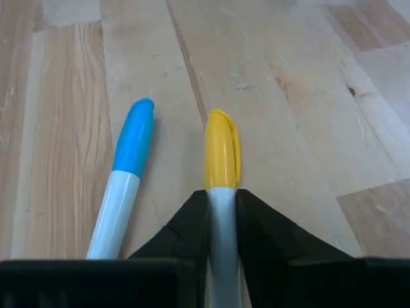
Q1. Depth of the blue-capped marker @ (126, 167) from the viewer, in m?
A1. Roughly 0.098 metres from the viewpoint.

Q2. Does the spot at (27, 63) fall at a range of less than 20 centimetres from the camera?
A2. yes

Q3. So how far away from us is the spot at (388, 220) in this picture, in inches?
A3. Its depth is about 3.6 inches.

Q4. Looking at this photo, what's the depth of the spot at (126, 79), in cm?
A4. Depth: 12.1 centimetres.

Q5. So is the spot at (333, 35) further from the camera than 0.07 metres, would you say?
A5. yes

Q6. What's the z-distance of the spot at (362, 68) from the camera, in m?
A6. Looks like 0.122 metres.

